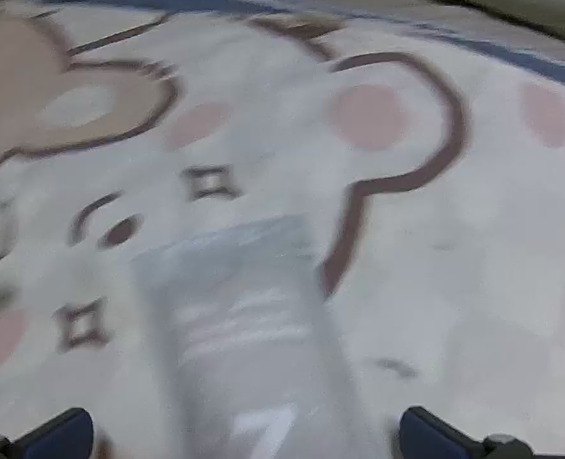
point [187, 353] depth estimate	18cm
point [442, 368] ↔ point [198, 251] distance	12cm
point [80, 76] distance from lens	35cm
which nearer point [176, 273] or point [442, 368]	point [442, 368]
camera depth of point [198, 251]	22cm
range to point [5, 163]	29cm
